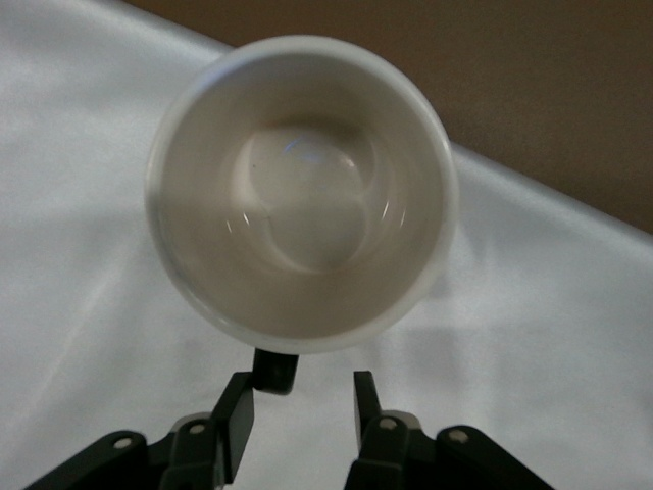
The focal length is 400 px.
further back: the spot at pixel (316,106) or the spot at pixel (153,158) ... spot at pixel (316,106)
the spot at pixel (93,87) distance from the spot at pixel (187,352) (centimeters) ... 14.3
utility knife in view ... N
